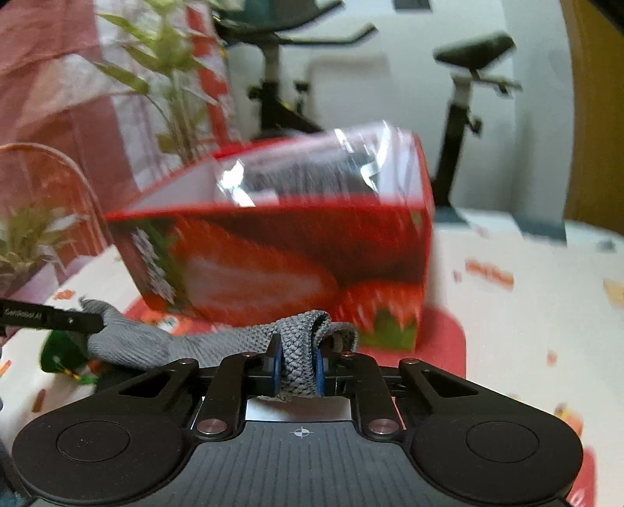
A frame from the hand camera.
Can you tell how far pixel column 311, row 36 is from the camera? I need it in cm. Roughly is fine.
around 85 cm
I want to know how far pixel column 383, row 203 is from the camera. I need it in cm. Roughly is fine.
around 15 cm
From the camera's point of view, which is nearer: pixel column 460, row 297 or pixel column 457, row 85?
pixel column 460, row 297
